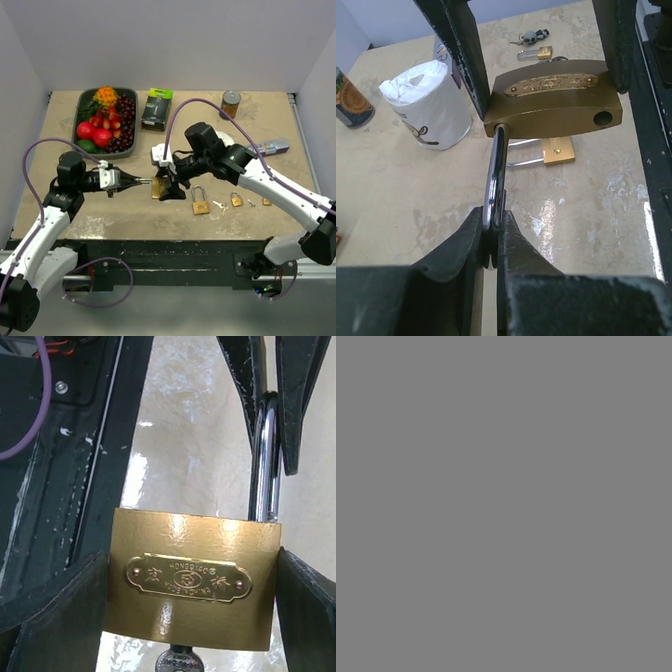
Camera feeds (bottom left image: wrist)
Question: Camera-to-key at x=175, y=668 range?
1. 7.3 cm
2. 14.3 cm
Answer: 2

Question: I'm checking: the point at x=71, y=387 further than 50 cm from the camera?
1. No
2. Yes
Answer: 1

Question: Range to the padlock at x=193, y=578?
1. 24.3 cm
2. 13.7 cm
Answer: 2

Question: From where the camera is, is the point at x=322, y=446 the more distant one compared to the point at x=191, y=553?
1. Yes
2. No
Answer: 1

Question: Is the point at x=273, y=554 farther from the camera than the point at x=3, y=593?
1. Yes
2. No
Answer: 2

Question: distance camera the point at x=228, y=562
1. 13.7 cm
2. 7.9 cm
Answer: 1

